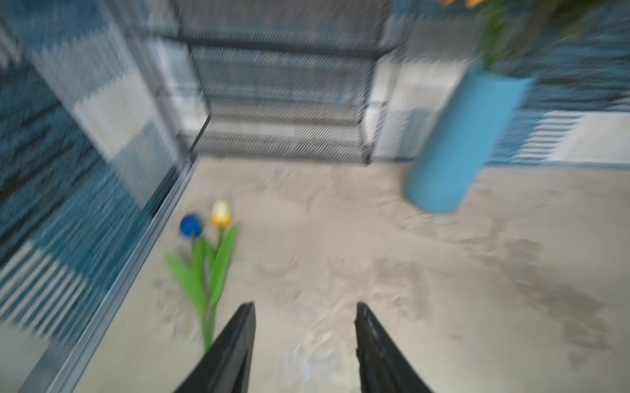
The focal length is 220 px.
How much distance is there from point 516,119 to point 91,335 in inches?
31.90

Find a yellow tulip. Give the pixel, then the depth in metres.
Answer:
(220, 212), 0.378 metres

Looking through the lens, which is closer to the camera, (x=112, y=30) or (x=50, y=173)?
(x=50, y=173)

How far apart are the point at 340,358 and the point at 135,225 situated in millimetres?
409

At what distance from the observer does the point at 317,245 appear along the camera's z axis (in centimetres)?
36.2

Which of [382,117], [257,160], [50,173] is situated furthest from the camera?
[257,160]

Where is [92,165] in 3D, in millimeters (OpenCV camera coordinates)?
(-315, -34, 330)

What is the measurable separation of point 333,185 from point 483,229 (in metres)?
0.27

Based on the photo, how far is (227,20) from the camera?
14.22 inches

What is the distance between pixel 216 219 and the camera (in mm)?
376

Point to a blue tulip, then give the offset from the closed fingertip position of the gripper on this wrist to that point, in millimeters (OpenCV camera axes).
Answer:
(191, 226), offset (-180, 5, 263)

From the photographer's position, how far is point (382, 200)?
1.397ft

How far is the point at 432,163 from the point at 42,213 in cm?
53.9

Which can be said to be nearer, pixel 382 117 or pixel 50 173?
pixel 50 173

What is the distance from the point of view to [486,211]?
1.332ft

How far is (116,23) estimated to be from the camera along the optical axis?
0.34 meters

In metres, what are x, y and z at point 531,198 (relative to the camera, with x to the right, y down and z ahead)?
(0.445, 0.016, 0.427)

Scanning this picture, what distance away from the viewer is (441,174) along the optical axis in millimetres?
348

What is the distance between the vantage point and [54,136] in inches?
11.08
